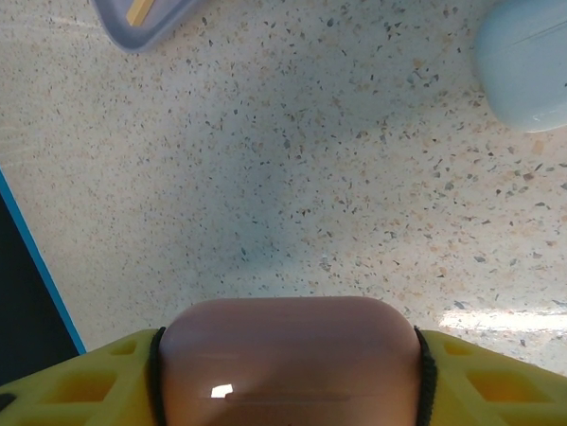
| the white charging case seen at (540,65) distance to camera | 11 centimetres. |
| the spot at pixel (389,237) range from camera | 18 centimetres. |
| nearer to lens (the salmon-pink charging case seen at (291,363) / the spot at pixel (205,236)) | The salmon-pink charging case seen at (291,363). |
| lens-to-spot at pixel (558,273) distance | 14 centimetres. |
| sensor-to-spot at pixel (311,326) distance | 7 centimetres. |
